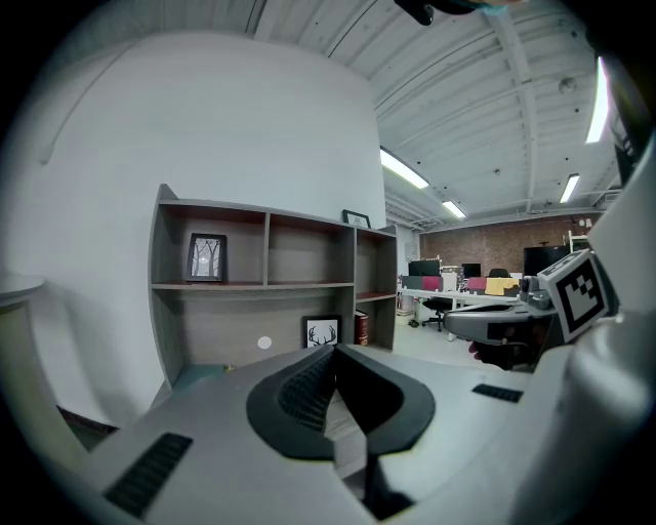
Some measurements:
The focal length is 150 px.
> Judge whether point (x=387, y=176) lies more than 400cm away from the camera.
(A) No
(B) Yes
(A)
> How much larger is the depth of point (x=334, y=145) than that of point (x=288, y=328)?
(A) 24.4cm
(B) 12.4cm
(B)
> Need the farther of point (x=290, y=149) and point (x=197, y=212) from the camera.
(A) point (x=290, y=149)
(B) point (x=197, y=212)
(A)
